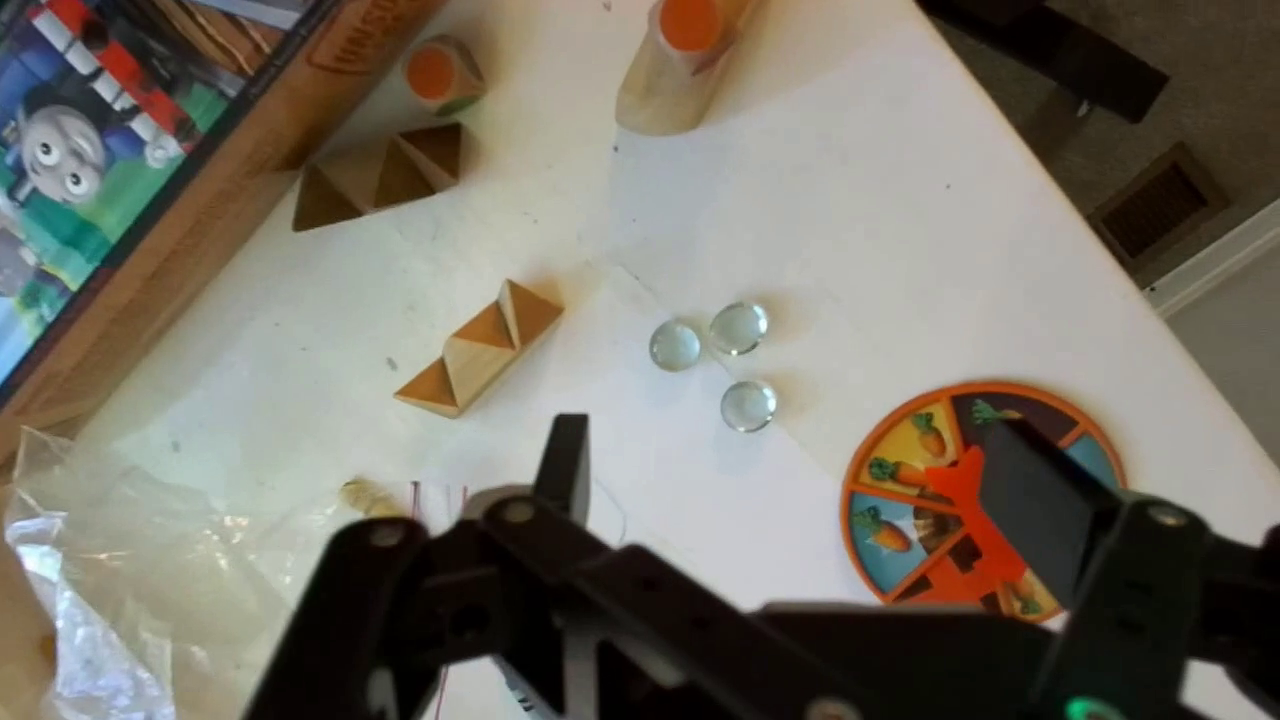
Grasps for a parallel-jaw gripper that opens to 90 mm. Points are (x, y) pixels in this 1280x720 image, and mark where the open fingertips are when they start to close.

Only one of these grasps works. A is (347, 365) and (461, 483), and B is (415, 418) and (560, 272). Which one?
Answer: B

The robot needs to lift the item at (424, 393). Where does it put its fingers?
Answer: [[445, 307], [526, 391]]

